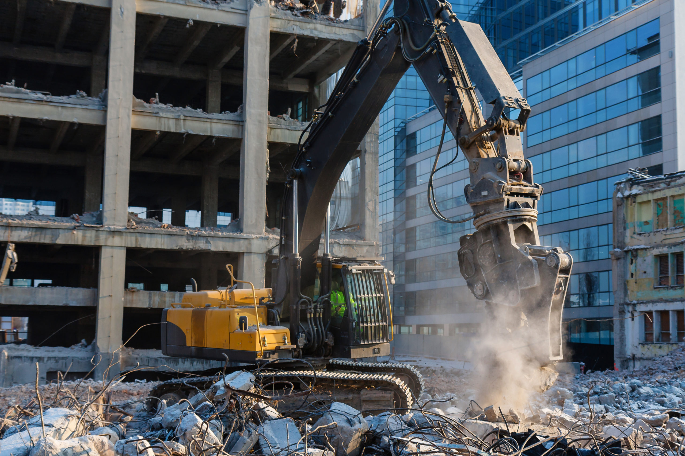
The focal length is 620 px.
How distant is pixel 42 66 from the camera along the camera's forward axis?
88.4ft

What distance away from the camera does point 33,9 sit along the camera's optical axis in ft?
70.2

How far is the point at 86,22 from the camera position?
2244 centimetres

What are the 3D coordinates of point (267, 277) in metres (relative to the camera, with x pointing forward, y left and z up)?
(26.80, 3.21, -2.11)

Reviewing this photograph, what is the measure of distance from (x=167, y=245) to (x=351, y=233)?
22.5 feet

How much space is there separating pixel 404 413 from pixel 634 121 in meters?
33.2

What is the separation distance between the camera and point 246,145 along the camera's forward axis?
21703 millimetres

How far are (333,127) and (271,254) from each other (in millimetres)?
6940

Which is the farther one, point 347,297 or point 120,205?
point 120,205

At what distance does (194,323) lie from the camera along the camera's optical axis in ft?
34.6

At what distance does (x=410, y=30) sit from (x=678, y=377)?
15.0 meters

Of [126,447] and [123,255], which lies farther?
[123,255]

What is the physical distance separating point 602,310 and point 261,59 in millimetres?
26285

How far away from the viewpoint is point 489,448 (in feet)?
19.6

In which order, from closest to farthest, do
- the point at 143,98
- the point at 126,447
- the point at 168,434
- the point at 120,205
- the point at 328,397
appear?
the point at 126,447, the point at 168,434, the point at 328,397, the point at 120,205, the point at 143,98

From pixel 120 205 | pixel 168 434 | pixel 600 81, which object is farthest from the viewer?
pixel 600 81

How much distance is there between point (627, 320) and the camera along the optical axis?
91.7 ft

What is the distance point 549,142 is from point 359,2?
72.8 ft

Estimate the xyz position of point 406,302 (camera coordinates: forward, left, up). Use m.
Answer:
(59.38, -6.12, -7.12)

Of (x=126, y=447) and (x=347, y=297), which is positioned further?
(x=347, y=297)

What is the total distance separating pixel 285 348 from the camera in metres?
9.58

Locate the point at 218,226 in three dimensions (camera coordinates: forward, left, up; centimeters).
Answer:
(2489, 494, 5)

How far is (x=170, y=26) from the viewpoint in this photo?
2238 cm
